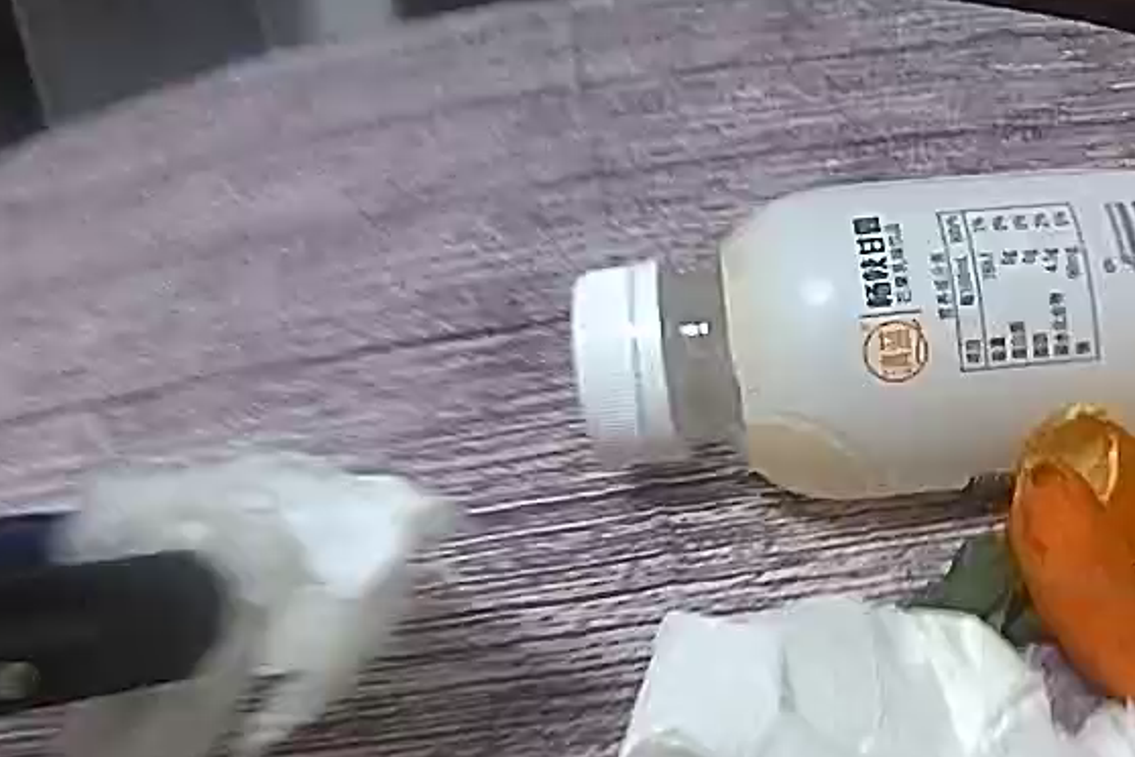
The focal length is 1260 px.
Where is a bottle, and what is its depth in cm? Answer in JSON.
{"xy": [869, 336], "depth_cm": 21.5}
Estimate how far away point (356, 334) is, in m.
0.327
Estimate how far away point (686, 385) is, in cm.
22.8
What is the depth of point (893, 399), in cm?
21.9
